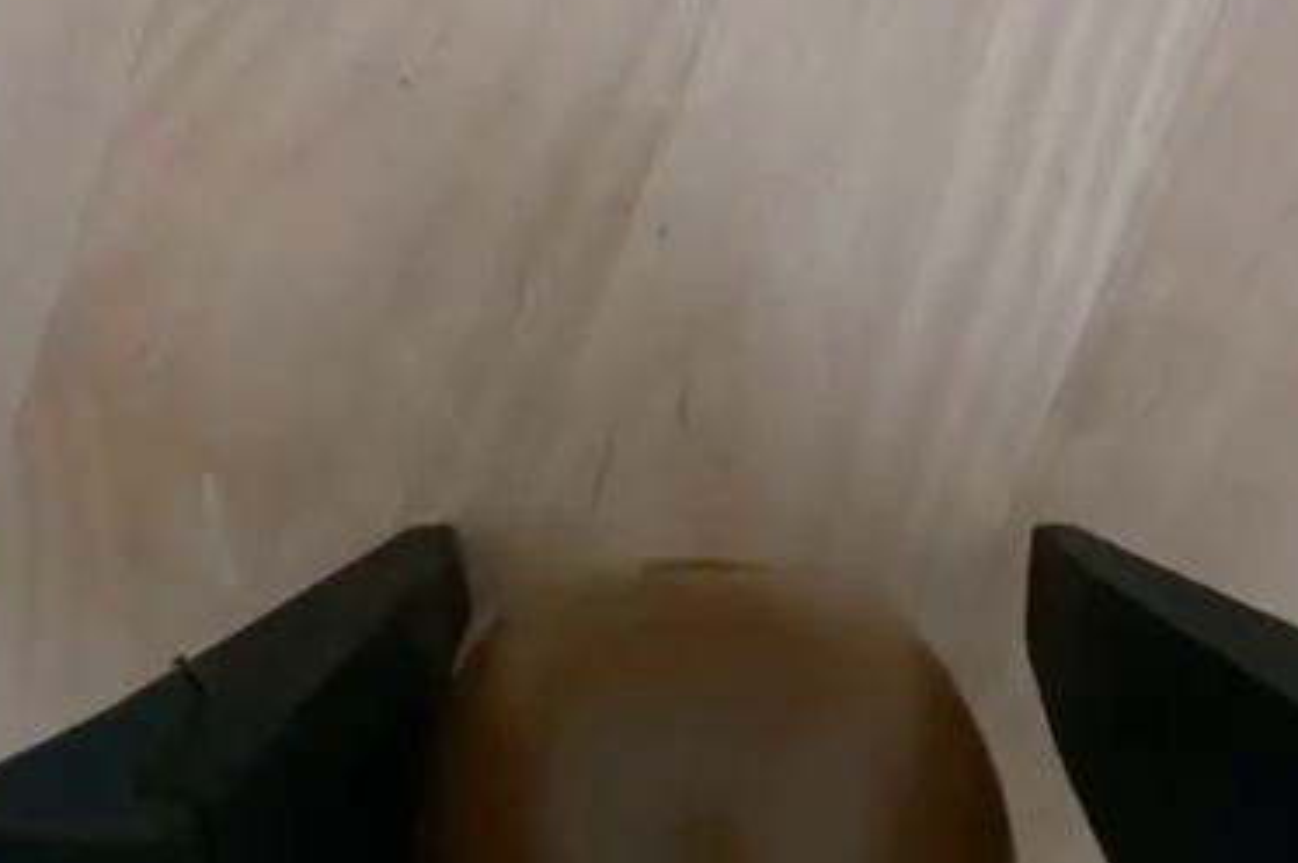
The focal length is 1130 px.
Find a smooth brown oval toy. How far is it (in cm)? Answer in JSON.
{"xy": [715, 829], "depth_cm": 7.3}
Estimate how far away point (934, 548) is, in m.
0.11
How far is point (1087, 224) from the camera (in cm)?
10.9
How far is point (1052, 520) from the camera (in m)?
0.11
